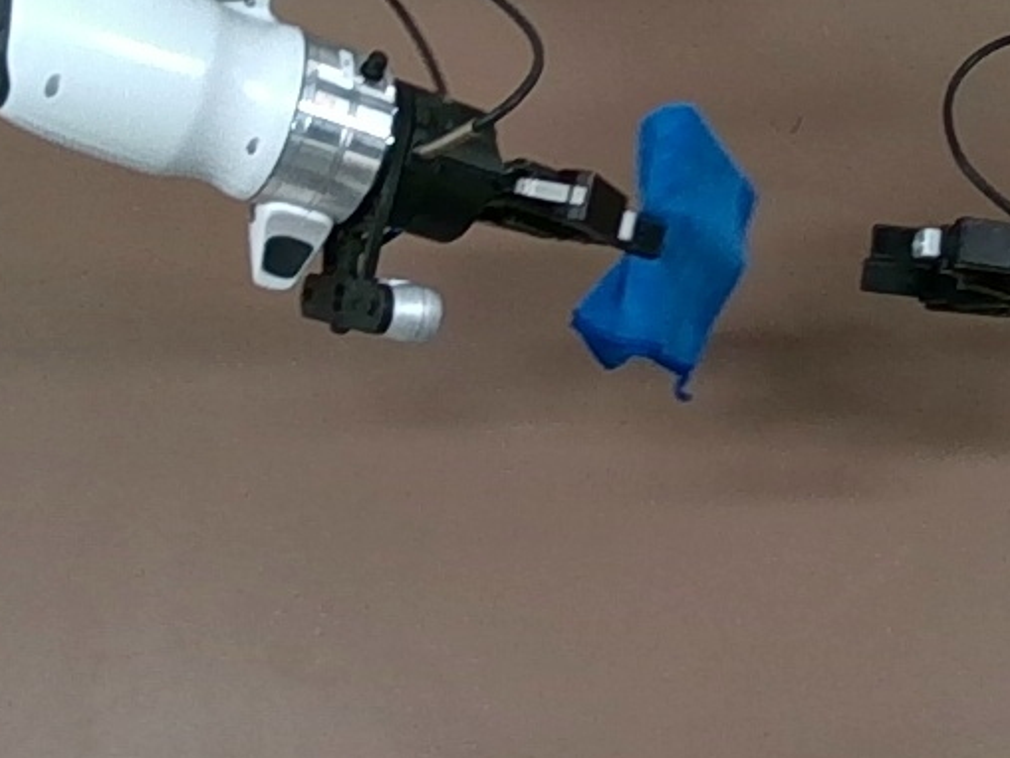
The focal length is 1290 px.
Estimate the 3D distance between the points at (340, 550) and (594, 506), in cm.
21.4
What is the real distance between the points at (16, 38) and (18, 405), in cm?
68.5
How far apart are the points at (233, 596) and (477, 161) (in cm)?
57.5
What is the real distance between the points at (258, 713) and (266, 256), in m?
0.525
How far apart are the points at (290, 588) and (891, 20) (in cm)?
74.9
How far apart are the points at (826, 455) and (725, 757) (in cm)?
25.7
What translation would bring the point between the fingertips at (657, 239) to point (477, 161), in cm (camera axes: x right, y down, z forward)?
-9.3, -3.4, -10.7
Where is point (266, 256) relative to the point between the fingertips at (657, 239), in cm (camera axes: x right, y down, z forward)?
-20.1, 1.3, -10.2
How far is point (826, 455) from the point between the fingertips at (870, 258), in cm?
31.3
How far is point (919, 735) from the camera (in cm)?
101.1
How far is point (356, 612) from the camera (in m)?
1.057
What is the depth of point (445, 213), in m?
0.655
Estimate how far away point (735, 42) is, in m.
1.237
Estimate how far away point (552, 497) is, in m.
1.088
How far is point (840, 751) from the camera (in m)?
1.010
